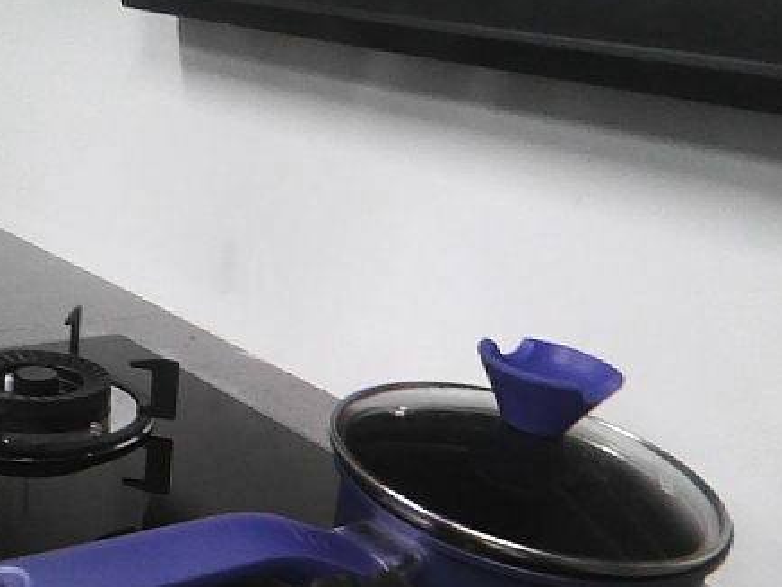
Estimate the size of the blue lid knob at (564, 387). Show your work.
Physical size ~ 5.1 cm
Opposite edges: (492, 387), (617, 387)
Size in the image = 617 - 492 = 125 px
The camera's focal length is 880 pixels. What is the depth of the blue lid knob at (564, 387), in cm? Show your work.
Distance = focal length * physical size / size in the image = 880 * 5.1 / 125 = 35.9 cm
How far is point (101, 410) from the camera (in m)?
0.68
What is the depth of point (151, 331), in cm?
92.1
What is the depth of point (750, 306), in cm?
55.9
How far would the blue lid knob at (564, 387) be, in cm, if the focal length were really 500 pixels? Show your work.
Distance = focal length * physical size / size in the image = 500 * 5.1 / 125 = 20.4 cm
